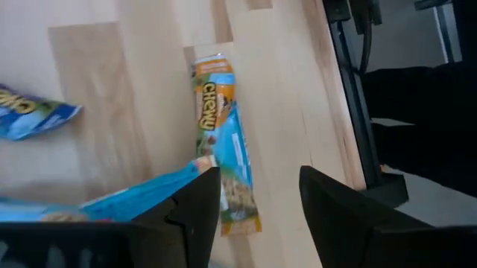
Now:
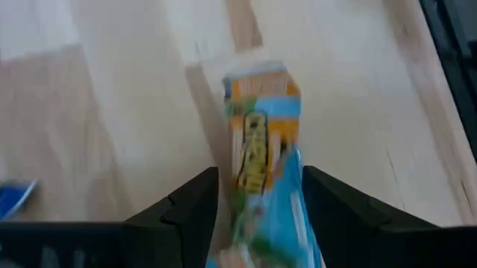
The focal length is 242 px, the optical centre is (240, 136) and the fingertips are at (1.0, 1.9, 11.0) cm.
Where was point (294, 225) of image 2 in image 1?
[234, 151]
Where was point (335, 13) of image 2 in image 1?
[279, 28]
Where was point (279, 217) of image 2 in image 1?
[225, 146]
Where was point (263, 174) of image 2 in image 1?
[213, 118]
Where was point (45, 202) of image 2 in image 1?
[86, 118]
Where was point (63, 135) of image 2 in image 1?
[101, 77]
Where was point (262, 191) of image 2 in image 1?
[213, 128]
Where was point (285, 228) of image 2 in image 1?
[229, 152]
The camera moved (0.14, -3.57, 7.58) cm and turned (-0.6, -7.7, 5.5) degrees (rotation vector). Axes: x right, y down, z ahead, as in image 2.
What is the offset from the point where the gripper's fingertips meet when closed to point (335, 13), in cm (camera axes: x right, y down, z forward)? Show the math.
Match in image 1: (279, 28)
Lens distortion: small
With the camera's turn undone = (279, 28) rotated by (0.6, 7.7, -5.5) degrees = (302, 17)
Shift in x = 302 - 335 = -33 px
Pixels from centre = 302 - 240 = 62 px
Depth = (focal length * move right - pixels from centre * move ahead) / shift = (242 * 0.14 - 62 * 7.58) / (-33) = (33.88 - 469.96) / (-33) = -436.08 / (-33) = 13.2 cm
Right of the camera = (x - centre x) * depth / focal length = (335 - 240) * 13.2 / 242 = 5.2 cm
Down from the camera = (y - centre y) * depth / focal length = (13 - 136) * 13.2 / 242 = -6.7 cm
From the fingertips = (right, down, depth) - fingertips = (5.2, -6.7, 13.2) - (1.0, 1.9, 11.0) = (4.2, -8.6, 2.2) cm
Between the fingers? no
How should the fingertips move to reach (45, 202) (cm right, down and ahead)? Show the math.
Match in image 1: (86, 118)
Lens distortion: small
With the camera's turn undone = (86, 118) rotated by (0.6, 7.7, -5.5) degrees = (127, 129)
Shift in x = 127 - 45 = 82 px
Pixels from centre = 127 - 240 = -113 px
Depth = (focal length * move right - pixels from centre * move ahead) / shift = (242 * 0.14 - (-113) * 7.58) / 82 = (33.88 - (-856.54)) / 82 = 890.42 / 82 = 10.9 cm
Right of the camera = (x - centre x) * depth / focal length = (45 - 240) * 10.9 / 242 = -8.8 cm
Down from the camera = (y - centre y) * depth / focal length = (202 - 136) * 10.9 / 242 = 3.0 cm
From the fingertips = (right, down, depth) - fingertips = (-8.8, 3.0, 10.9) - (1.0, 1.9, 11.0) = (-9.8, 1.1, -0.1) cm
Between the fingers? no
